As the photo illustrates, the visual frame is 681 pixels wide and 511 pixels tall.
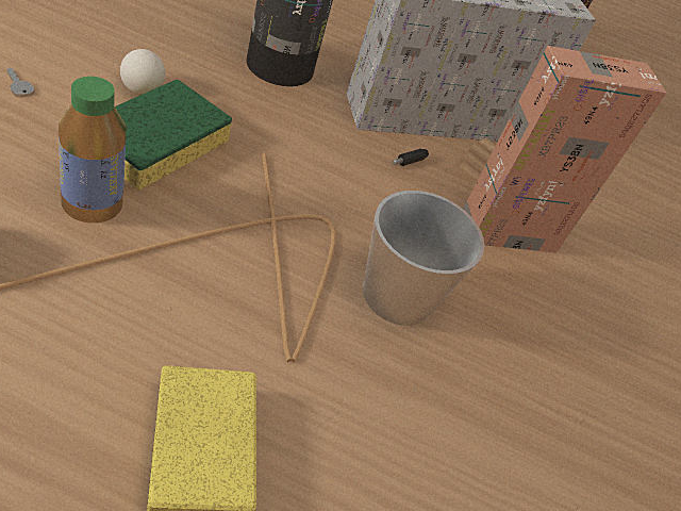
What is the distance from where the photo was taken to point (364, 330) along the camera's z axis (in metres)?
0.578

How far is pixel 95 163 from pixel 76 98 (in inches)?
2.02

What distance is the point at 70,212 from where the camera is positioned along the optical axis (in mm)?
577

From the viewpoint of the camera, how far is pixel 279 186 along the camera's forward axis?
2.191 ft

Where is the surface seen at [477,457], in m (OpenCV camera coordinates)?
(0.098, 0.145, 0.526)

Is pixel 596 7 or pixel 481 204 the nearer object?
pixel 481 204

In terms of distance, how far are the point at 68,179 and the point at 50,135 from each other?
10.9 centimetres

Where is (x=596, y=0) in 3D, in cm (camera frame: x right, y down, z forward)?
(39.7, -39.6, 114.1)

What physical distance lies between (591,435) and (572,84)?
0.269 metres

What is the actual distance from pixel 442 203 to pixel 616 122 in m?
0.153

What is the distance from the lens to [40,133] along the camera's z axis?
63.6 centimetres

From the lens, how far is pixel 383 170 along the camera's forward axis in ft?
2.369

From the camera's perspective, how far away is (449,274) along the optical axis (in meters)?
0.530

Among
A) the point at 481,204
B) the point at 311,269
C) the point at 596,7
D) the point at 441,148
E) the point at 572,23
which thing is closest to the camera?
the point at 311,269

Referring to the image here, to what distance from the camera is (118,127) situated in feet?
1.760

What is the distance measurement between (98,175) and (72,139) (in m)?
0.034

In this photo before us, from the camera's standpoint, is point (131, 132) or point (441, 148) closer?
point (131, 132)

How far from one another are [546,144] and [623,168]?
280 millimetres

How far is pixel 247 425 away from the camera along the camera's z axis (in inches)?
18.45

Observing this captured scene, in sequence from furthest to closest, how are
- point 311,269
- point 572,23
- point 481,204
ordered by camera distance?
point 572,23 → point 481,204 → point 311,269

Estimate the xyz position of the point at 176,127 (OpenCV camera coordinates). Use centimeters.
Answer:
(-14.7, -11.5, 64.4)

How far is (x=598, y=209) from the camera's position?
30.25 inches
